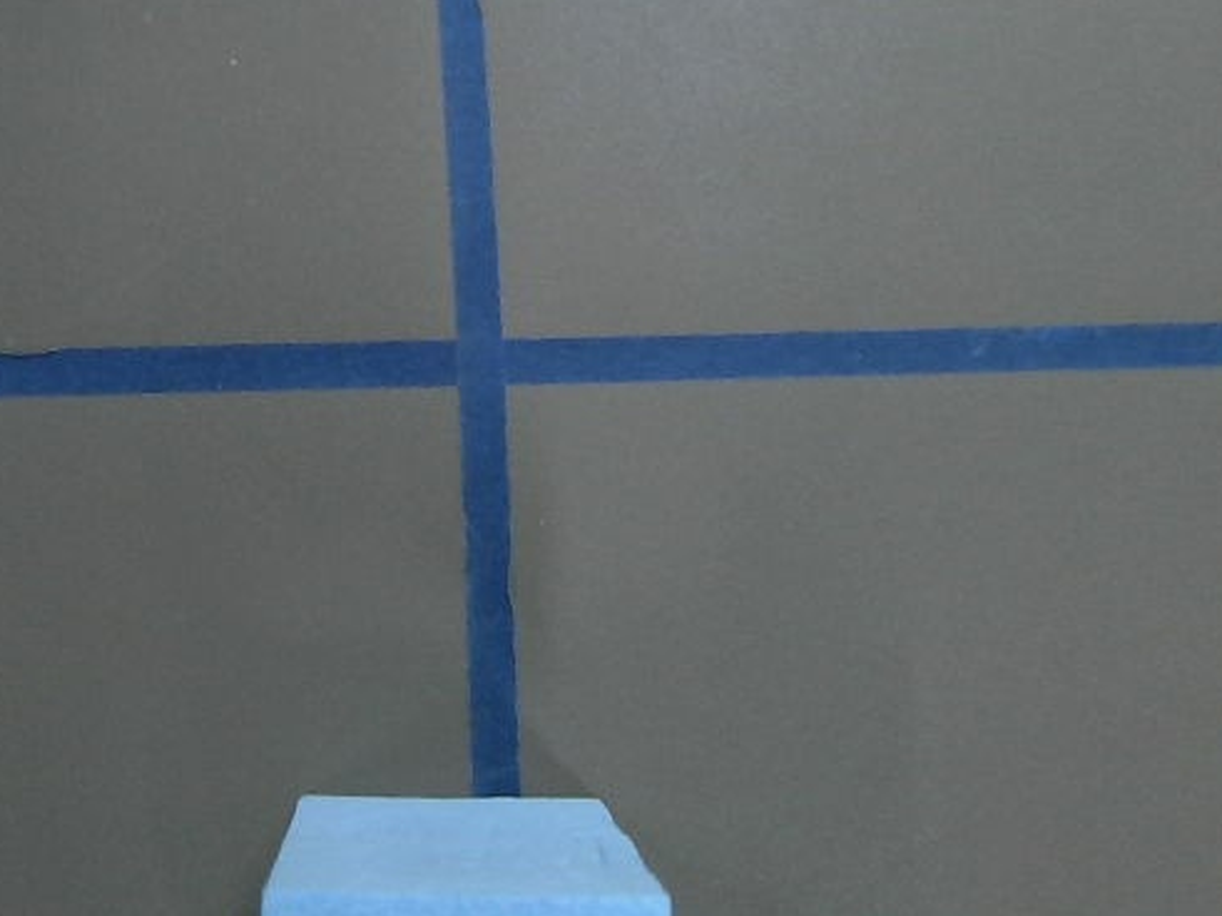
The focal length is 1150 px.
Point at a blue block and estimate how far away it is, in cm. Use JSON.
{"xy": [374, 869], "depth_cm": 17.8}
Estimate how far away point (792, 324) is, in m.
0.246
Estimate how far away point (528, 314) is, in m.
0.243
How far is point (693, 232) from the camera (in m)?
0.248
